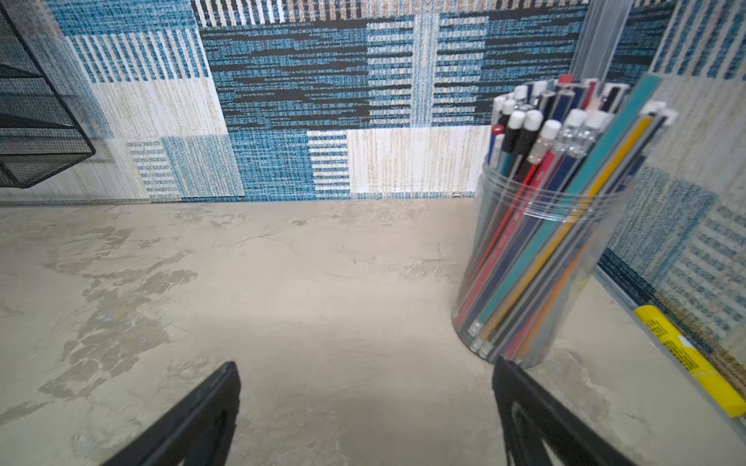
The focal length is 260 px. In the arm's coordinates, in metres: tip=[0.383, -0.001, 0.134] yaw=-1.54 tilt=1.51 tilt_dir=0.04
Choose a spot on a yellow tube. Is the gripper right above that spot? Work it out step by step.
Yellow tube: pixel (651, 316)
Where the gripper would land: below the picture
Error right in the picture ≈ 0.298 m
Error up in the picture ≈ 0.149 m
Picture right, in the arm's axes = (cos(yaw), sin(yaw)) = (cos(-1.54), sin(-1.54)) = (0.031, -1.000)
Picture up, in the arm's axes = (-sin(yaw), cos(yaw)) = (1.000, 0.031)
Move = error right × picture right + error up × picture up = 0.298 × (0.031, -1.000) + 0.149 × (1.000, 0.031) = (0.158, -0.293) m
Goal = tip + move = (0.383, -0.001) + (0.158, -0.293) = (0.541, -0.294) m
Length of the move = √(0.158² + (-0.293)²) = 0.333 m
Lined up (within 0.02 m)? 0.333 ≥ 0.02, so no
